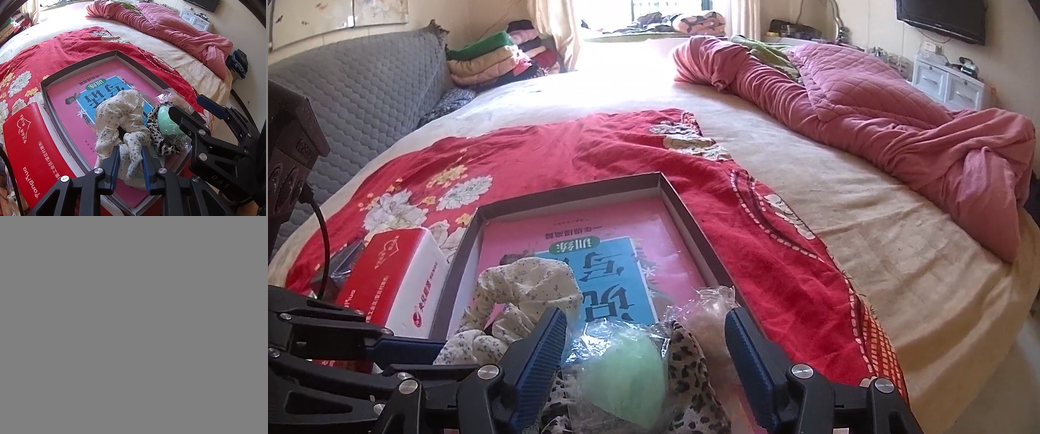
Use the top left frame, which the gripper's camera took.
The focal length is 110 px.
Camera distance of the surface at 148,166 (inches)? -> approximately 3.1 inches
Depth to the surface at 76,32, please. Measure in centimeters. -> approximately 41.4 centimeters
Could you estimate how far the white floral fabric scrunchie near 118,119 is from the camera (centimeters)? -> approximately 12.6 centimeters
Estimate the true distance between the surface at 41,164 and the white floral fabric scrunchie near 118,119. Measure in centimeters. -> approximately 9.7 centimeters
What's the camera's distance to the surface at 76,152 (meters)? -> approximately 0.149 meters
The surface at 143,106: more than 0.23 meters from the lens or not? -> no
